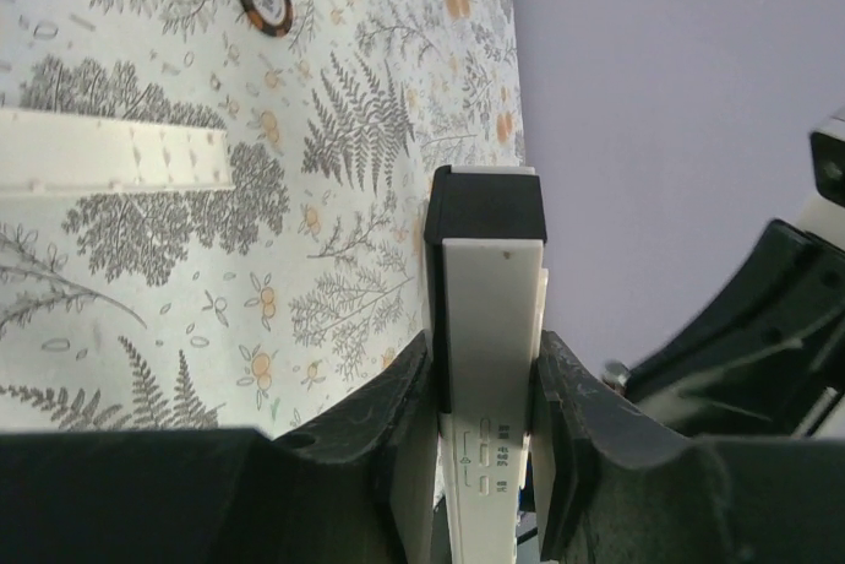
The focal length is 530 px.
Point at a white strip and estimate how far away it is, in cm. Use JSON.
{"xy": [52, 153], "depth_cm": 18.4}
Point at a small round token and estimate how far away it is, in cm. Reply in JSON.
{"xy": [261, 6], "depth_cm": 28.5}
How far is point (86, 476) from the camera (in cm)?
3.2
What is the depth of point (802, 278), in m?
0.231
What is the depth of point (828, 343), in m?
0.224
